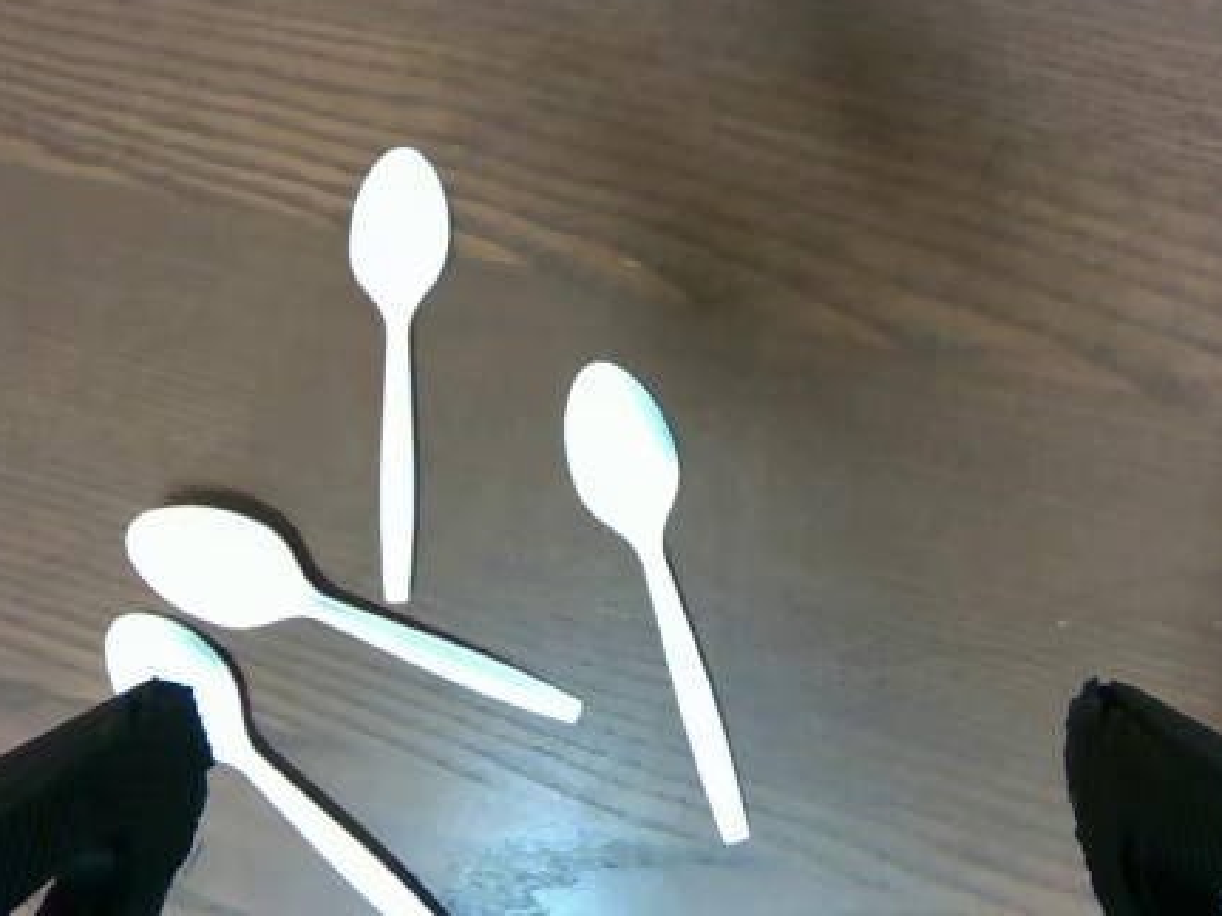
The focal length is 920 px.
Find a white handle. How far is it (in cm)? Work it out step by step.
Location: (690, 679)
Edge pixels: (651, 547), (737, 841)
Span in pixels = √((737 - 651)² + (841 - 547)²) = 306 px
Real span ≈ 10.2 cm
Depth = focal length × real span / span in pixels = 920 × 10.2 / 306 = 30.7 cm
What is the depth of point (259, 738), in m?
0.322
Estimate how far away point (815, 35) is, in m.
0.346
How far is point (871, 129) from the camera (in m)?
0.339
